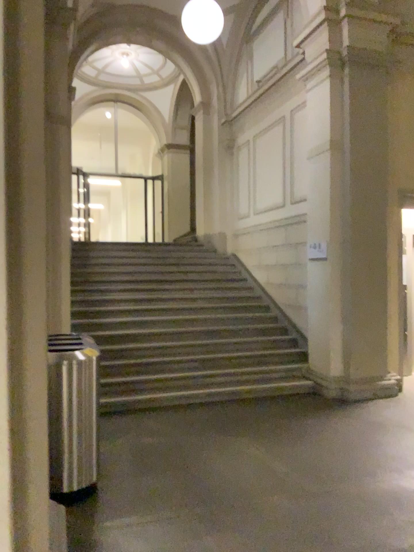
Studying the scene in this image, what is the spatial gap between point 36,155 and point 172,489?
8.09 ft

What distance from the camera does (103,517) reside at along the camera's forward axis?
2945 millimetres

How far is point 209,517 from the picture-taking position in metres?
2.92

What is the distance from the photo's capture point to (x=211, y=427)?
15.2ft

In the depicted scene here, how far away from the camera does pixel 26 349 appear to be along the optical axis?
2.08 meters

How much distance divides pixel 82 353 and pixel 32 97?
5.82 feet

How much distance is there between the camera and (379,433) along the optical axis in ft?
14.5

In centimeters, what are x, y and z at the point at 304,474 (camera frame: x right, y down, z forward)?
(73, 153, 354)

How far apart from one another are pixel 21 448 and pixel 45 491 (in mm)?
233

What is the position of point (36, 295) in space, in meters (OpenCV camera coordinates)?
(-0.77, 0.09, 2.08)

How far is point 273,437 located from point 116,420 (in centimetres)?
169

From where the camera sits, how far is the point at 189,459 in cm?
384

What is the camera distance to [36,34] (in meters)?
2.08

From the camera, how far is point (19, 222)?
2055mm

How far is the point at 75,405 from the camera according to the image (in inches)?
122

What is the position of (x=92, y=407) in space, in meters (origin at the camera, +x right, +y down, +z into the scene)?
(-0.81, 0.94, 3.26)
